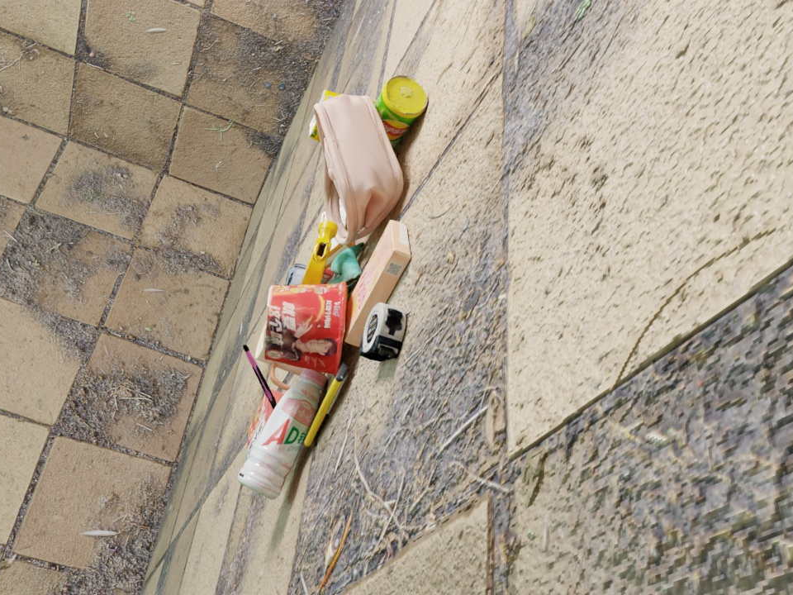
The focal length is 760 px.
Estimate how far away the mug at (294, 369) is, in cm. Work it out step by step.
Edge pixels: (262, 324), (314, 371)
True size ≈ 11.0 cm
Size in pixels = √((314 - 262)² + (371 - 324)²) = 70 px
Depth = focal length × true size / size in pixels = 760 × 11.0 / 70 = 119.4 cm
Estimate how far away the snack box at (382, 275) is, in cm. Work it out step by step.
Edge pixels: (406, 226), (345, 342)
True size ≈ 17.5 cm
Size in pixels = √((406 - 345)² + (342 - 226)²) = 131 px
Depth = focal length × true size / size in pixels = 760 × 17.5 / 131 = 101.5 cm
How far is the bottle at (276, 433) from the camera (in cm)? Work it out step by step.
Edge pixels: (314, 370), (254, 491)
True size ≈ 20.0 cm
Size in pixels = √((314 - 254)² + (491 - 370)²) = 135 px
Depth = focal length × true size / size in pixels = 760 × 20.0 / 135 = 112.6 cm
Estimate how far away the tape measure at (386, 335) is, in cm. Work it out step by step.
Edge pixels: (389, 304), (374, 360)
True size ≈ 6.7 cm
Size in pixels = √((389 - 374)² + (360 - 304)²) = 58 px
Depth = focal length × true size / size in pixels = 760 × 6.7 / 58 = 87.8 cm
